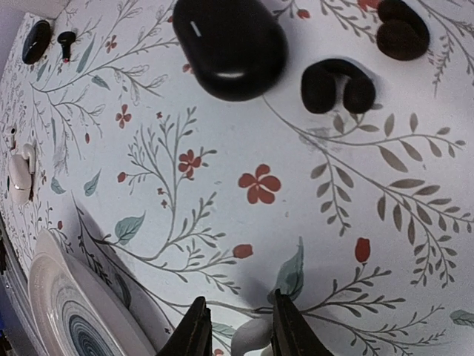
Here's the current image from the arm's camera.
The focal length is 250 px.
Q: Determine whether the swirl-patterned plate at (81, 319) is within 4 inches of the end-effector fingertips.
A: no
